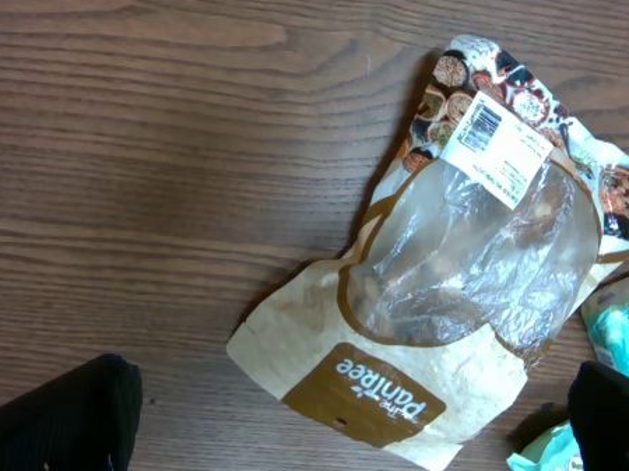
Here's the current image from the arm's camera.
1. How wide should I open the fingers to get around the white label at (496, 150)?
4.4 centimetres.
2. What distance is there between the bag at (394, 343) and the white label at (496, 150)?
10.5 centimetres.
3. What is the depth value of the white label at (496, 150)?
21.6 centimetres.
